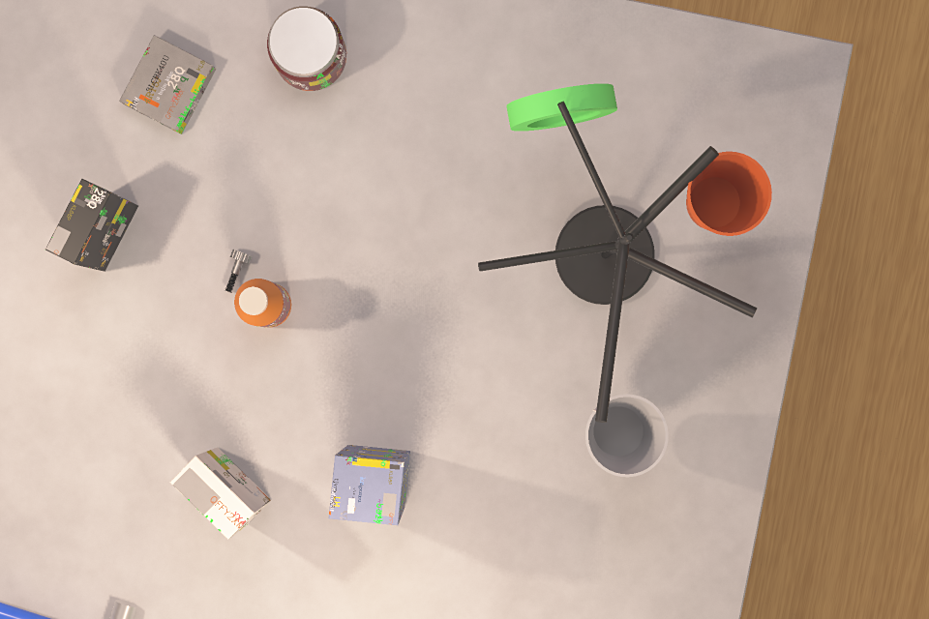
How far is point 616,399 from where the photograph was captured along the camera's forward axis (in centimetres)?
183.3

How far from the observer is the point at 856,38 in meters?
2.676

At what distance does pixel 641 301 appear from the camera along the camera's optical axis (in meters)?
2.004

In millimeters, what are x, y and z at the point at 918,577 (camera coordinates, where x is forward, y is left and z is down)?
(2654, -696, 411)

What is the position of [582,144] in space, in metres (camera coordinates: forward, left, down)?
(1.706, -0.116, -0.162)

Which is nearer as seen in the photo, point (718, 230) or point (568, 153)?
point (718, 230)

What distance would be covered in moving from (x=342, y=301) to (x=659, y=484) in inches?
16.65

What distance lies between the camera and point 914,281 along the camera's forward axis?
104.96 inches

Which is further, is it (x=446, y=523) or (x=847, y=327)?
(x=847, y=327)

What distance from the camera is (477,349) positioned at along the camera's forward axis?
200.2cm

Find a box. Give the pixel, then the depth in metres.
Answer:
(91,226), 1.846 metres

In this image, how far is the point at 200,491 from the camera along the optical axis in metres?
1.832

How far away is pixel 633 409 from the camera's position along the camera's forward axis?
1.899m

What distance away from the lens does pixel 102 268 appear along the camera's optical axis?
198.1cm

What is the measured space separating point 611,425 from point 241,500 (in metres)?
0.412

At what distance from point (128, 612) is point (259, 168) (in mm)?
530

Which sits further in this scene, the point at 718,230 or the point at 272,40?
the point at 272,40

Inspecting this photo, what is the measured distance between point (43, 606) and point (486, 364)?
58.2 centimetres
